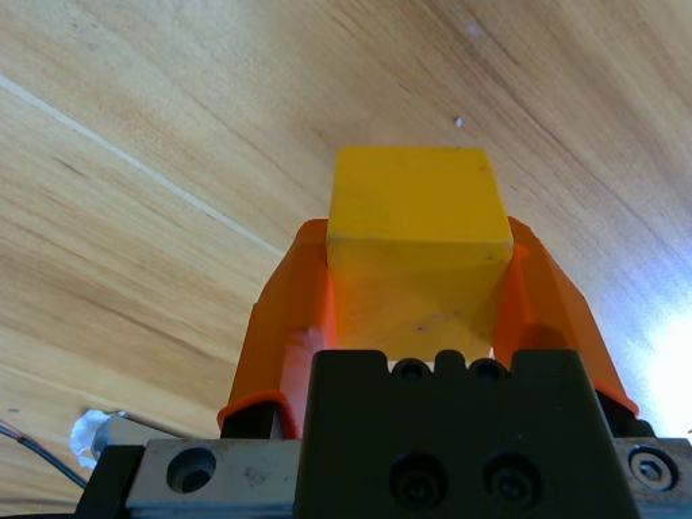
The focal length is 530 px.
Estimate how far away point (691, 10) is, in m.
0.162
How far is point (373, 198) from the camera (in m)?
0.129
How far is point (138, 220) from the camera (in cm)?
17.6
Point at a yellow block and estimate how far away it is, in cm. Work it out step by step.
Position in the image: (421, 235)
Endpoints: (329, 254), (510, 254)
Size in the image = 510 − 329 = 181 px
True size ≈ 4.1 cm
Distance = focal length × true size ÷ size in the image = 530 × 4.1 ÷ 181 = 12.0 cm
